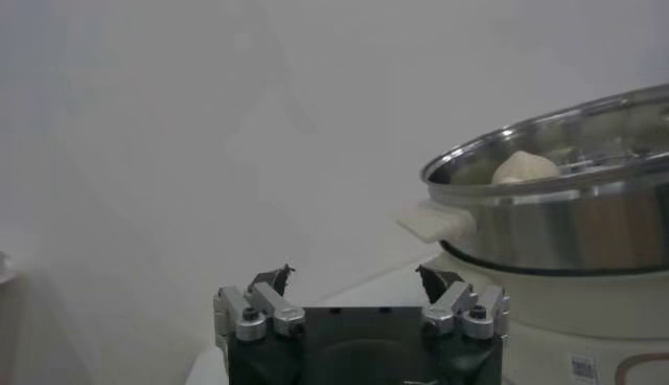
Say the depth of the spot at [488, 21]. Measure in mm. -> It's 636 mm away.
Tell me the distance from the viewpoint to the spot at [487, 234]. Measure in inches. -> Approximately 11 in.
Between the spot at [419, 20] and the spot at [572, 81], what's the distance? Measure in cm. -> That's roughly 35 cm.
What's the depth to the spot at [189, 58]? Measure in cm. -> I'd say 55 cm.
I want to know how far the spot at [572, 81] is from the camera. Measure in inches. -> Maybe 27 in.
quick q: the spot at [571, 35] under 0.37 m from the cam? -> no
